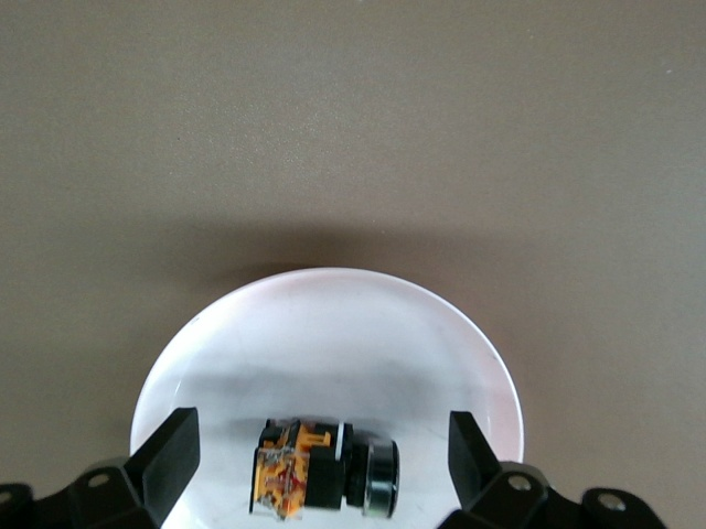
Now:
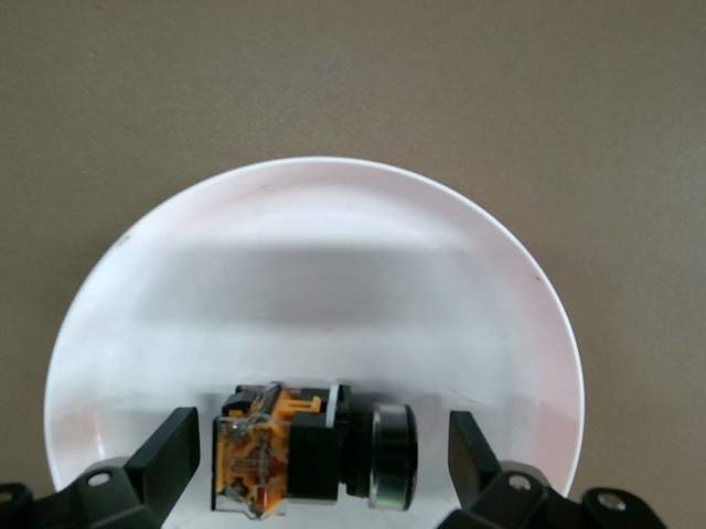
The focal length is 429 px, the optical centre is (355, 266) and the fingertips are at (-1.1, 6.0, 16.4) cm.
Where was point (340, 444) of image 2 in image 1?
[345, 471]
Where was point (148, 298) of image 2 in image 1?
[207, 358]
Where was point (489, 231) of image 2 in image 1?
[459, 320]
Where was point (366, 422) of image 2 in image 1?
[363, 453]
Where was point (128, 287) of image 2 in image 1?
[195, 351]
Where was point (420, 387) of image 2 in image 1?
[404, 425]
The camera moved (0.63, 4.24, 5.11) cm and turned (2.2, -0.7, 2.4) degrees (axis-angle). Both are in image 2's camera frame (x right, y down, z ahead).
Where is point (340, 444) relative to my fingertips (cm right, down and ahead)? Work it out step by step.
Match in image 1: (345, 471)
Lens distortion: small
With the camera's turn undone = (345, 471) rotated by (-2.2, 0.7, -2.4) degrees = (359, 492)
Disparity in y = 492 − 444 = 48 px
Pixels from centre = 492 − 266 = 226 px
Depth = (focal length × move down − pixels from centre × move ahead) ÷ disparity = (429 × 4.24 − 226 × 5.11) ÷ 48 = (1818.96 − 1154.86) ÷ 48 = 664.1 ÷ 48 = 13.8 cm
Right of the camera = (x − centre x) × depth ÷ focal length = (340 − 355) × 13.8 ÷ 429 = -0.5 cm
Down from the camera = (y − centre y) × depth ÷ focal length = (444 − 266) × 13.8 ÷ 429 = 5.7 cm
From the fingertips = (right, down, depth) − fingertips = (-0.5, 5.7, 13.8) − (-1.1, 6.0, 16.4) = (0.6, -0.3, -2.6) cm
Would the fingertips close on that exact spot? yes
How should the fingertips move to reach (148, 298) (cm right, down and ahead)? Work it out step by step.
Match in image 1: (207, 358)
Lens distortion: small
With the camera's turn undone = (207, 358) rotated by (-2.2, 0.7, -2.4) degrees = (216, 381)
Disparity in y = 381 − 298 = 83 px
Pixels from centre = 381 − 266 = 115 px
Depth = (focal length × move down − pixels from centre × move ahead) ÷ disparity = (429 × 4.24 − 115 × 5.11) ÷ 83 = (1818.96 − 587.65) ÷ 83 = 1231.31 ÷ 83 = 14.8 cm
Right of the camera = (x − centre x) × depth ÷ focal length = (148 − 355) × 14.8 ÷ 429 = -7.1 cm
Down from the camera = (y − centre y) × depth ÷ focal length = (298 − 266) × 14.8 ÷ 429 = 1.1 cm
From the fingertips = (right, down, depth) − fingertips = (-7.1, 1.1, 14.8) − (-1.1, 6.0, 16.4) = (-6.0, -4.9, -1.6) cm
Would the fingertips close on that exact spot? no
